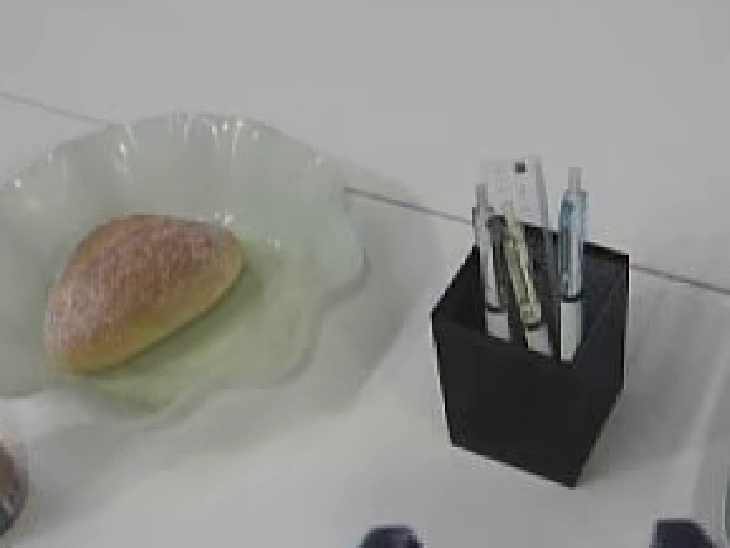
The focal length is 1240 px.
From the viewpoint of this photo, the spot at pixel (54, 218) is 750 millimetres away.
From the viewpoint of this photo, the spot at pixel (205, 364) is 701 millimetres away.
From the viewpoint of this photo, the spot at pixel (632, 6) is 854 millimetres away.
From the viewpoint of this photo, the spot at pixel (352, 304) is 716 millimetres away.
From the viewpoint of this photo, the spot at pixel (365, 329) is 702 millimetres away.
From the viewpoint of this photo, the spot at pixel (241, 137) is 754 millimetres away.
